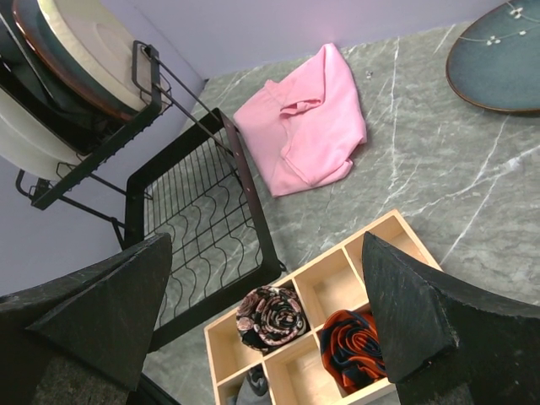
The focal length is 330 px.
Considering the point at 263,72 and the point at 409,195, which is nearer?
the point at 409,195

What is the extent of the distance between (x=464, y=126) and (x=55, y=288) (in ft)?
1.640

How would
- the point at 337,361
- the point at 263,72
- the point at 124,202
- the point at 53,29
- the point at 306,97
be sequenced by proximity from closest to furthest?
the point at 337,361 < the point at 53,29 < the point at 306,97 < the point at 124,202 < the point at 263,72

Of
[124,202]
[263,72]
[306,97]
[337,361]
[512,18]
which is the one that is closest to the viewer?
[337,361]

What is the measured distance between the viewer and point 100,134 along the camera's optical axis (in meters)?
0.466

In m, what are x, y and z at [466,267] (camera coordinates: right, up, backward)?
(0.215, -0.075, -0.373)

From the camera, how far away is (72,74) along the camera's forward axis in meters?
0.392

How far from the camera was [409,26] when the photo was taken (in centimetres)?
58.5

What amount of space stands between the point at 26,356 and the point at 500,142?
1.626ft

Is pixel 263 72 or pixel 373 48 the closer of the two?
pixel 373 48

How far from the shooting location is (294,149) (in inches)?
22.68

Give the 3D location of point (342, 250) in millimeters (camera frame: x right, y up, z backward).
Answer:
(81, -60, -405)

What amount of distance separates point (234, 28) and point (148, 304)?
0.768 metres

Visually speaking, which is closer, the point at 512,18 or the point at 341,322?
the point at 341,322

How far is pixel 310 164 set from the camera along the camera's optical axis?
54.5cm

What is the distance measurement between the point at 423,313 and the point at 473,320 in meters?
0.022

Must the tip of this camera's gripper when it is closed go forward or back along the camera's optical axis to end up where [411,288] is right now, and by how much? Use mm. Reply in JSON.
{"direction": "back", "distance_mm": 58}

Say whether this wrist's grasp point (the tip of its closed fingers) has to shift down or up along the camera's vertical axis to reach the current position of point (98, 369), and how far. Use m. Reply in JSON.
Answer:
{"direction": "down", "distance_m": 0.028}

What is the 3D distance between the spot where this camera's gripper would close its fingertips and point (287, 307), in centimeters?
28.3

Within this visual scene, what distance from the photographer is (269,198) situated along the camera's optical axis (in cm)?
58.8

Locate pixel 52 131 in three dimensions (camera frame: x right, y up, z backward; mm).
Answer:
(-286, 89, -420)

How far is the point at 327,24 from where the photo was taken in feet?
2.134

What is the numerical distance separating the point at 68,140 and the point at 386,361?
0.470 m

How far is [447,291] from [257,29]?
0.769m

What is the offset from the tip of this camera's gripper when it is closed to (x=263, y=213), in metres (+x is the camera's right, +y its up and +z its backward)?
(-0.017, -0.003, -0.429)

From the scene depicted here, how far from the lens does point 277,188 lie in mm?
574

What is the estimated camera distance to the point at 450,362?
71 millimetres
